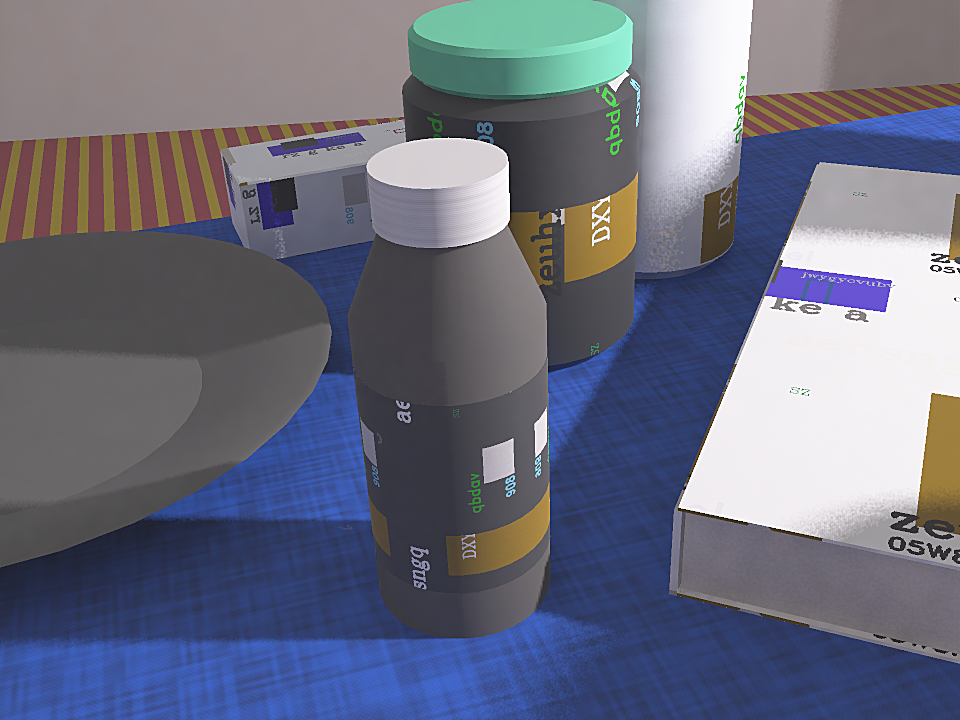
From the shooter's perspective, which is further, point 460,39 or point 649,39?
point 649,39

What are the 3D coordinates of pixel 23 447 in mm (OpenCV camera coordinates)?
(-143, 27, 347)

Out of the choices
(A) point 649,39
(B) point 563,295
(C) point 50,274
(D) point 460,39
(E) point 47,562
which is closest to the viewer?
(E) point 47,562

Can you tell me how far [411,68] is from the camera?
0.351 meters

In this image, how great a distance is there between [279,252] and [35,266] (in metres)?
0.096

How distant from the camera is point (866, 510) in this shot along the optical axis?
0.870 feet

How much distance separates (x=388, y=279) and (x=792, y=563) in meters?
0.120

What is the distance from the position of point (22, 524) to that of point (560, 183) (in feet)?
0.603

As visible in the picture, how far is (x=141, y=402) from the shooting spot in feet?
1.205

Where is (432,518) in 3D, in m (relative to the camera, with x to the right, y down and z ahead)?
(-0.011, 0.037, 0.255)

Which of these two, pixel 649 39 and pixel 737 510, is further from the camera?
pixel 649 39

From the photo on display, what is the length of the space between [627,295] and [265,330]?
12.6 cm

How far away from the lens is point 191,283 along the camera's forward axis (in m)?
0.424

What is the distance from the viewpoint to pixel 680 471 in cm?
32.9

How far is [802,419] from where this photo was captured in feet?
0.982

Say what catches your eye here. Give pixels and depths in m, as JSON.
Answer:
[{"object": "jar", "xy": [553, 141], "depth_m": 0.333}]

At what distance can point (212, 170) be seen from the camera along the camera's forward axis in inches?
102.38

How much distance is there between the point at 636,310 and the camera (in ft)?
1.363
